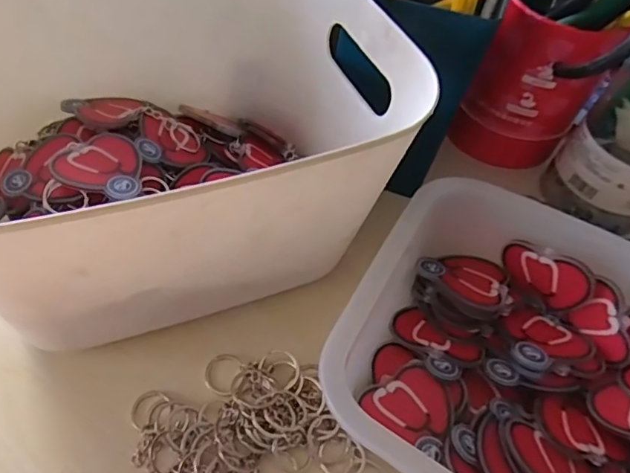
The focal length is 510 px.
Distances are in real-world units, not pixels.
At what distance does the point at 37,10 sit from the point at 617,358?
39.1 cm

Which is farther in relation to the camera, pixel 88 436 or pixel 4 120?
pixel 4 120

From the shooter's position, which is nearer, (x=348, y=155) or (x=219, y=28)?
(x=348, y=155)

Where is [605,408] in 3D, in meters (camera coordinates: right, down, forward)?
(0.153, 0.092, 0.317)

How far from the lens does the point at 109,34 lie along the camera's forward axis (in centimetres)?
31.1

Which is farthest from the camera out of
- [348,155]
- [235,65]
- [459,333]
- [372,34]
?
[235,65]

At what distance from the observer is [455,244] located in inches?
14.24

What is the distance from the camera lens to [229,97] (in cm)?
38.4

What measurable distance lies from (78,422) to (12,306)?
3.41 inches

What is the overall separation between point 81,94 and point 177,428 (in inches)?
8.90

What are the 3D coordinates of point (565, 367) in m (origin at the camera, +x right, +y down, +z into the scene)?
(0.136, 0.073, 0.323)

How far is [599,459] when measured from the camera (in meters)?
0.300

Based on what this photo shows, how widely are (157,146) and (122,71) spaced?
2.72 inches

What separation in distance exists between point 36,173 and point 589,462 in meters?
0.334

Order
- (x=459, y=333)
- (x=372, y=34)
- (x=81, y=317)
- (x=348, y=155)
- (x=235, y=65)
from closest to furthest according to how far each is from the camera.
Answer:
(x=348, y=155) < (x=81, y=317) < (x=372, y=34) < (x=459, y=333) < (x=235, y=65)

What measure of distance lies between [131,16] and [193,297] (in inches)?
7.28

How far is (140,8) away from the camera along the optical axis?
0.310 metres

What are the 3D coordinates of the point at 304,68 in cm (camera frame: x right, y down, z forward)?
(-0.8, -11.4, 34.9)

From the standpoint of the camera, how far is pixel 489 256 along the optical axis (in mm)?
366

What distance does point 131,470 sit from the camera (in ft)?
0.883

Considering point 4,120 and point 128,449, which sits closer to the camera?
point 128,449

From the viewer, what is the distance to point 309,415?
293mm

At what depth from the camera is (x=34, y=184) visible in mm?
267
